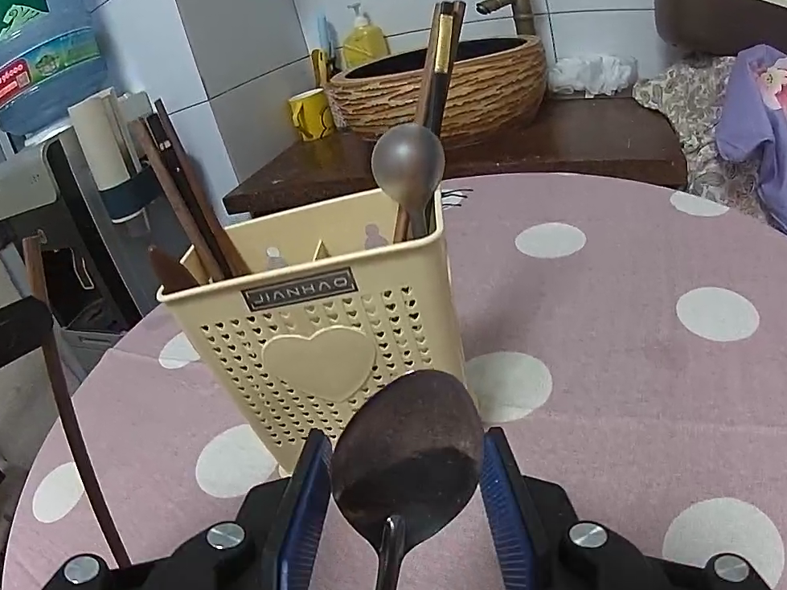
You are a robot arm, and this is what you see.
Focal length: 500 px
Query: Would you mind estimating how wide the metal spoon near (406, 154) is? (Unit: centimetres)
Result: I'd estimate 3.2 cm.
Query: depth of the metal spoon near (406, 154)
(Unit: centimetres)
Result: 22.9 cm or so.
